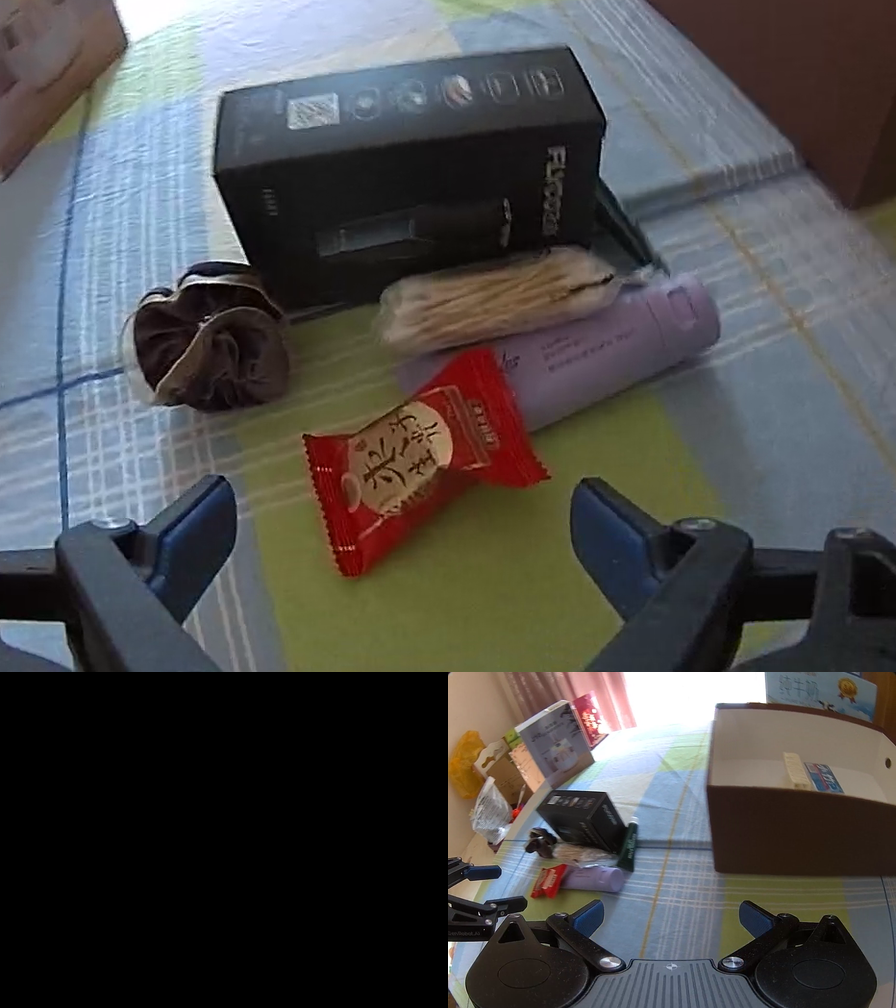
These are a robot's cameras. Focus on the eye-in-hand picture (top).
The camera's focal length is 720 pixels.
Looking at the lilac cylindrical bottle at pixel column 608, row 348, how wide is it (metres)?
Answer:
Around 0.028 m.
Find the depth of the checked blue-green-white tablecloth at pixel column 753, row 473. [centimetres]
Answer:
Around 21.9 cm.
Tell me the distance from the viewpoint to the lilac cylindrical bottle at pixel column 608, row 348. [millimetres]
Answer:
Around 231 mm.
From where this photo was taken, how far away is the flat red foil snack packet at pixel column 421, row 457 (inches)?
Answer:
Around 8.2 in.
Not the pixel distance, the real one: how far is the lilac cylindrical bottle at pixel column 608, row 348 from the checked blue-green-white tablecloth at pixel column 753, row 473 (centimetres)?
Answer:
Around 6.7 cm.
